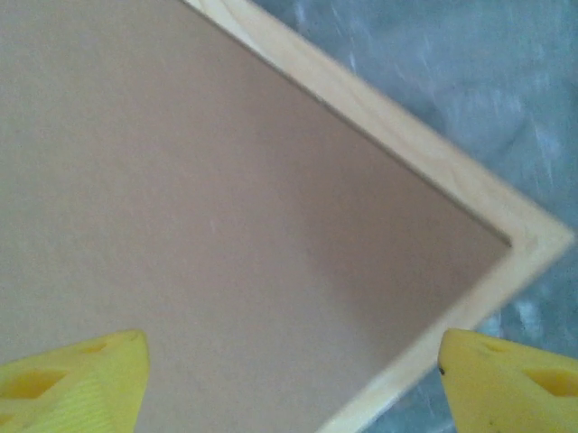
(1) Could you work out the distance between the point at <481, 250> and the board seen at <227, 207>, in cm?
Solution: 12.3 centimeters or so.
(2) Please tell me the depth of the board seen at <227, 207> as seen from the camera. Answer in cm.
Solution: Somewhere near 18.6 centimeters.
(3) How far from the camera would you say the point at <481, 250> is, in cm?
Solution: That's 15.3 centimeters.
